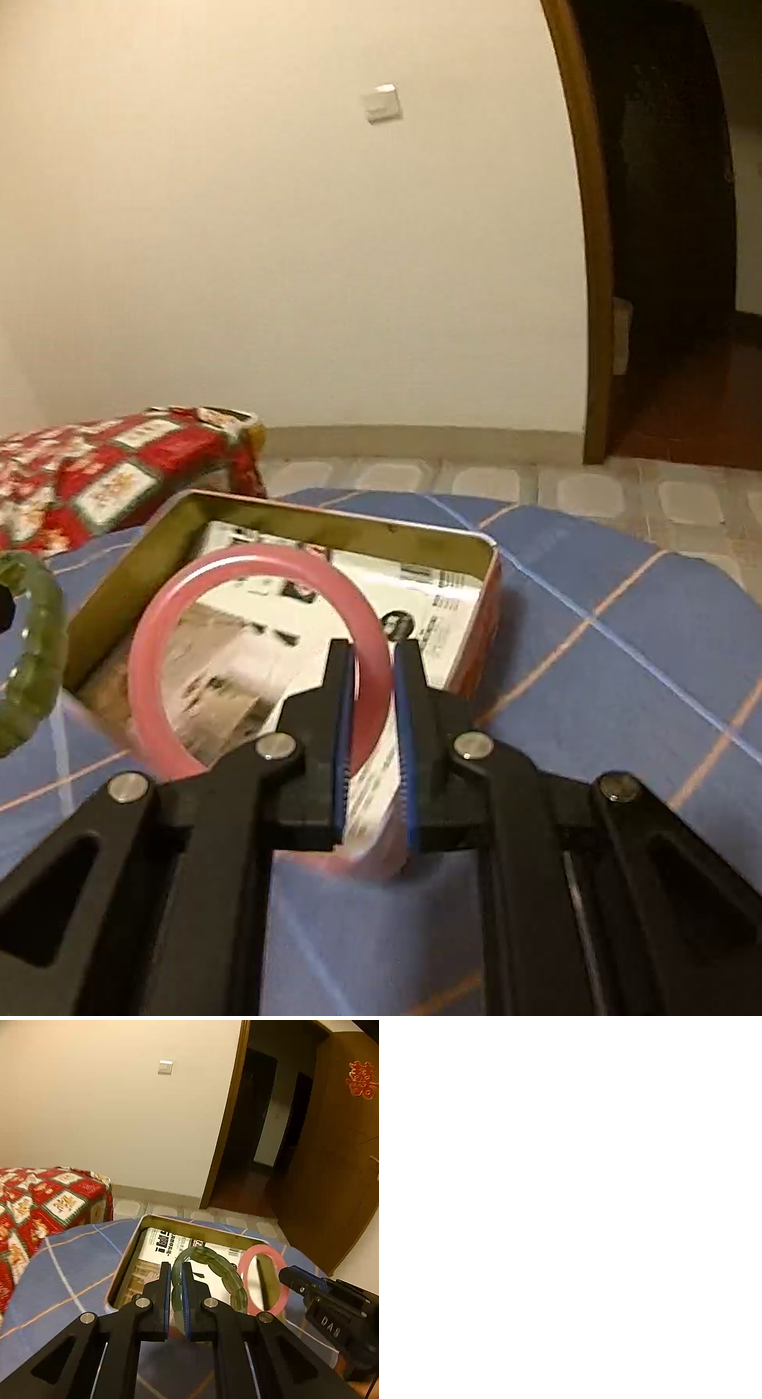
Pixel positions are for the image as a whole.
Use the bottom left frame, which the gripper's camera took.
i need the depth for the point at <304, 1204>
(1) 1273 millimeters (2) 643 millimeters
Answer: 1
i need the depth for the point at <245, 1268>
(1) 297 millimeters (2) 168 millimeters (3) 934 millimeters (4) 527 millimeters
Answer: 2
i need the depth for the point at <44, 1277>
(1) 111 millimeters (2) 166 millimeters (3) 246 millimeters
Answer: 2
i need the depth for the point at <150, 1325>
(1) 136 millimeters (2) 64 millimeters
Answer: 2
